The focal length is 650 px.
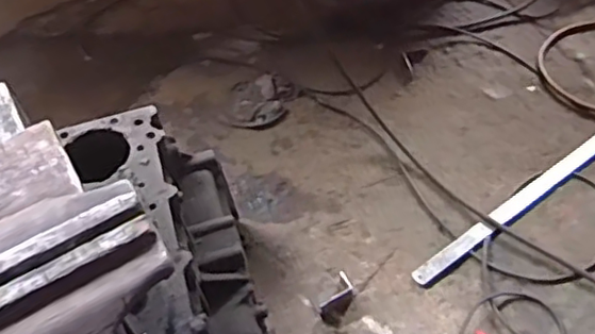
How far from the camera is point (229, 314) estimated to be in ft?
2.914

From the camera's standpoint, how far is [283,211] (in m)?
1.196

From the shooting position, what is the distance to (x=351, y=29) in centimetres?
140.2

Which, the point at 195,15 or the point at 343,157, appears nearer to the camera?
the point at 343,157

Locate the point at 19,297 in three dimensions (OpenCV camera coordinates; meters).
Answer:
(-0.189, 0.089, 0.473)

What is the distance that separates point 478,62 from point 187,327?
0.933 m

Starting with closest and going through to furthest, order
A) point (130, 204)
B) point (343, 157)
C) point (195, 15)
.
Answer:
point (130, 204)
point (343, 157)
point (195, 15)

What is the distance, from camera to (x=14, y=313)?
1.545 ft

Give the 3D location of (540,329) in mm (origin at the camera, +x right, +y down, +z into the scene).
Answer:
(384, 255, 993)

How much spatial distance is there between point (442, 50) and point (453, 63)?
0.169 feet

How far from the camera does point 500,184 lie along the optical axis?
1.162 meters

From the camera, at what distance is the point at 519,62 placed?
4.404ft

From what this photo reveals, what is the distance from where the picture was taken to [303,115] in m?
1.308

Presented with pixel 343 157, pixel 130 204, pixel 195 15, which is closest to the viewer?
pixel 130 204

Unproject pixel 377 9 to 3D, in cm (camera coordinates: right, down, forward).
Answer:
(17.6, -34.2, 137.7)

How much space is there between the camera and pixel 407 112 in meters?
1.280

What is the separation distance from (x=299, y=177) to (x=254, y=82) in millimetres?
262

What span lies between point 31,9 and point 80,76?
0.310 meters

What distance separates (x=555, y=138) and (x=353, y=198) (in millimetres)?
415

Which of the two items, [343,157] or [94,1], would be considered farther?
[94,1]

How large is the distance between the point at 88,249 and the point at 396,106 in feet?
2.912

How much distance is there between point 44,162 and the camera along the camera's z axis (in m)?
0.656
